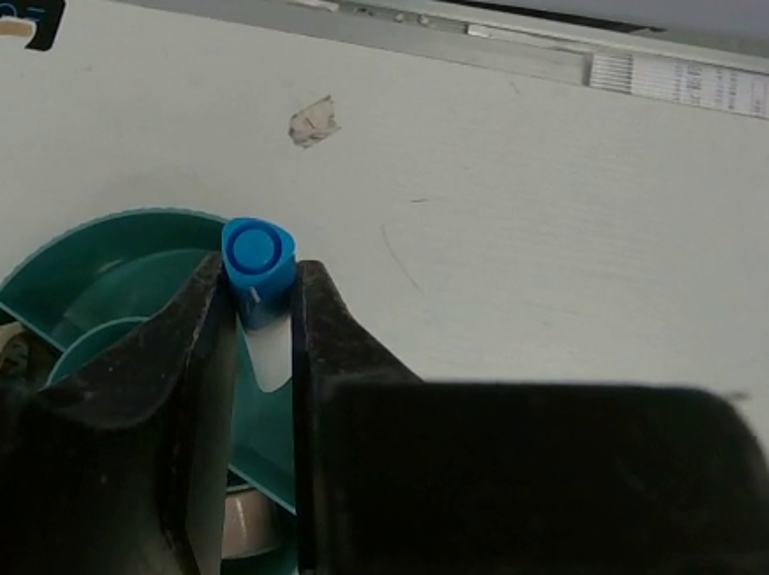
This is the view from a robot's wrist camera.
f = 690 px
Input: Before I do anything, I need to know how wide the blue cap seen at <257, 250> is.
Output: 1.2 cm
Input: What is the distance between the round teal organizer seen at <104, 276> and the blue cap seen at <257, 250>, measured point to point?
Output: 19.3 cm
